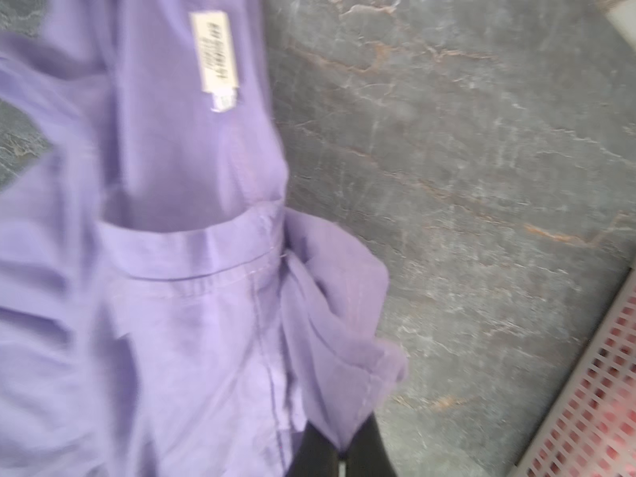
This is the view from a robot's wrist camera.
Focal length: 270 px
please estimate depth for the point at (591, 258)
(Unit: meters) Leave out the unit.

0.243

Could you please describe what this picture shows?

A gripper is at a crumpled purple cloth on a grey, veined surface, with part of a pale item full of holes at the right edge.

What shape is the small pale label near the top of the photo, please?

Roughly rectangular

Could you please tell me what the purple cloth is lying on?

The purple cloth is lying on a grey surface with brownish veins.

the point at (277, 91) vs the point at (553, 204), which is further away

point at (553, 204)

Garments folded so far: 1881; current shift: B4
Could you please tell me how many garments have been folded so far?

1881 garments

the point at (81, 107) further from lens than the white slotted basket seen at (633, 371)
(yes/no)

No.

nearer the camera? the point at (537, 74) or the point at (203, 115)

point at (203, 115)

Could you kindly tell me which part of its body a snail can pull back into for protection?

A snail can pull back into its shell.

